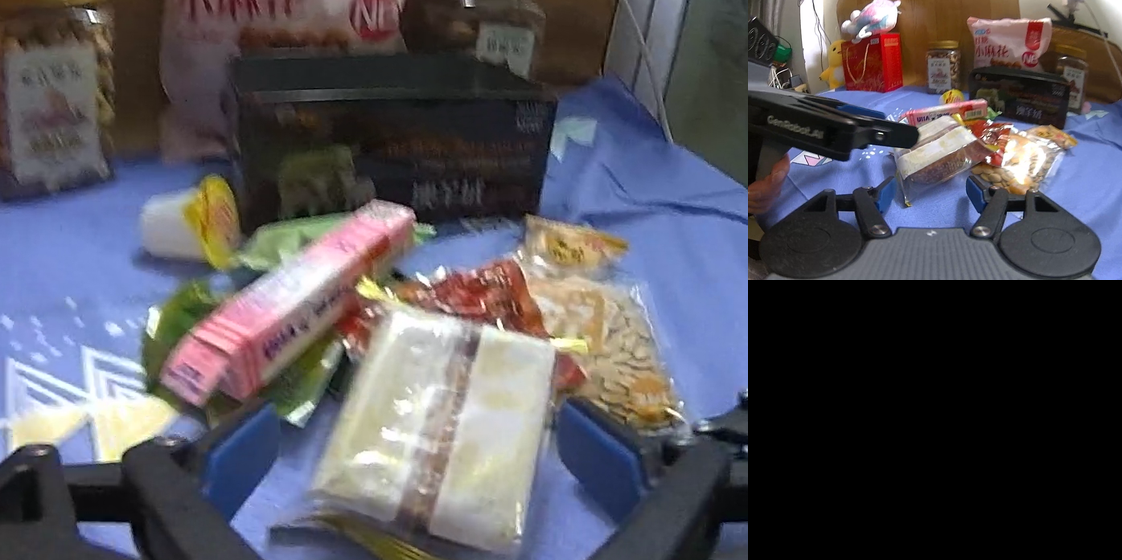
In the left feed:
Operator: Seen from the camera, which is farther off, the black box near [392, 146] or the red wrapper near [477, 296]?
Robot: The black box.
Operator: Compared to 5.6 centimetres, is the pink UHA box near [292, 316] wider? (yes/no)
Robot: No.
Operator: If I drew a straight line from the pink UHA box near [292, 316] to the black box near [392, 146], how long would it be? Round it. Say it as you would aloud.
Robot: Sixteen centimetres.
Operator: Now determine: the pink UHA box near [292, 316] or the small white cup near [180, 229], which is farther from the camera?
Robot: The small white cup.
